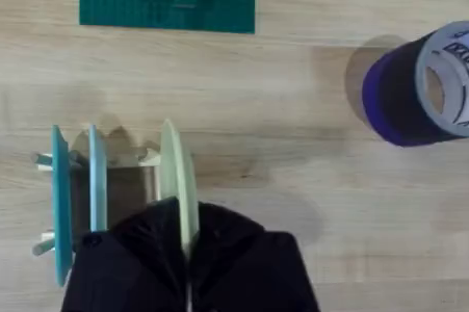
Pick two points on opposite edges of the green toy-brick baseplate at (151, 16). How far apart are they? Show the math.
Real size ≈ 16.0 cm
Endpoints: (80, 16), (254, 16)
Size in pixels = 254 - 80 = 174 px
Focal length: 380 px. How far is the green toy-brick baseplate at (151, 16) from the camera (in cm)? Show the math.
Distance from the camera = focal length × real size / size in pixels = 380 × 16.0 / 174 = 34.9 cm
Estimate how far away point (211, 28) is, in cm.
35.5
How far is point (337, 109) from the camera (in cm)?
37.0
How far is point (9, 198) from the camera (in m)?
0.33
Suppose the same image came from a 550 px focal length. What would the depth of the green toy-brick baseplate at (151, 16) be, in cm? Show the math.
Distance from the camera = focal length × real size / size in pixels = 550 × 16.0 / 174 = 50.6 cm
